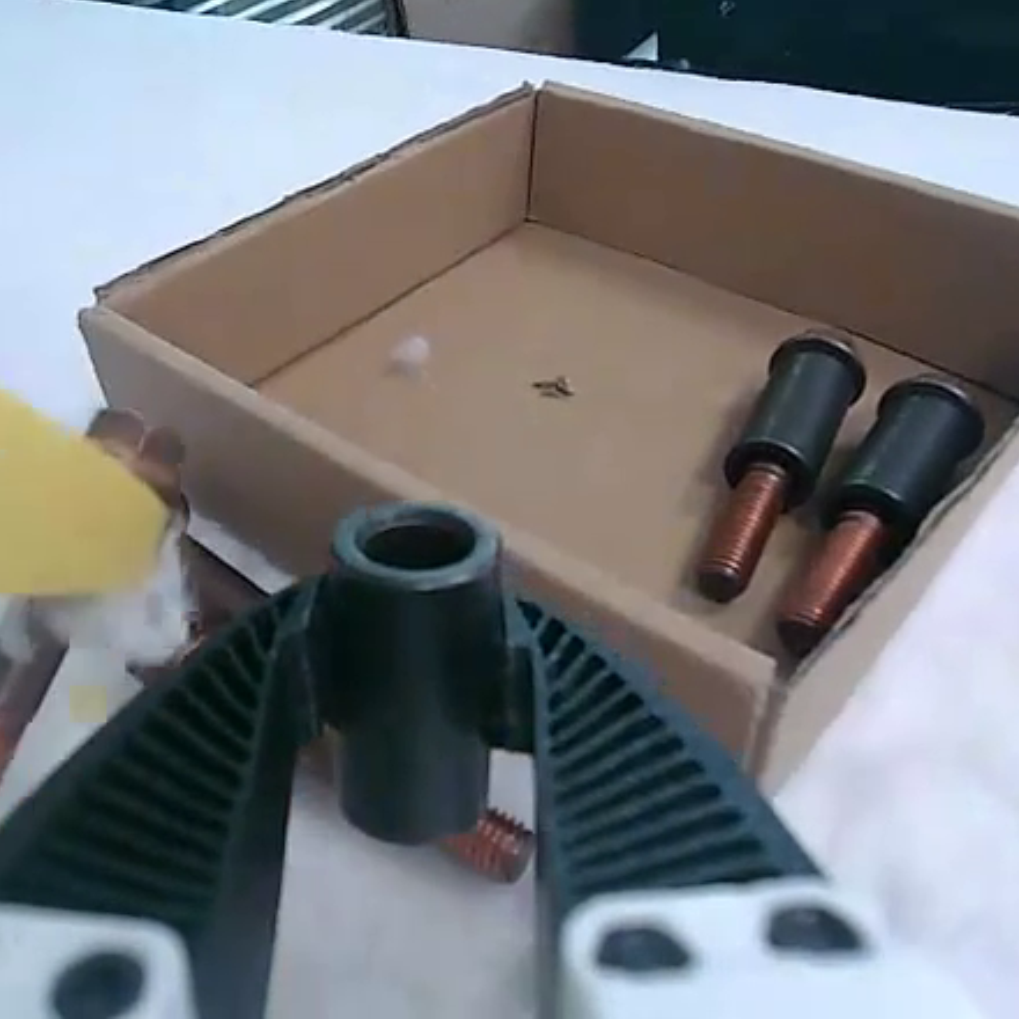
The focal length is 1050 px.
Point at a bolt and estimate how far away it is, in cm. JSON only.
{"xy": [772, 468], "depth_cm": 23.4}
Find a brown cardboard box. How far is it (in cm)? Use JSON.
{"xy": [612, 244], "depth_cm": 33.2}
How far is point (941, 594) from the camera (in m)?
0.214
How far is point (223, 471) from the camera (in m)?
0.235
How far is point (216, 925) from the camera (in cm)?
8.2
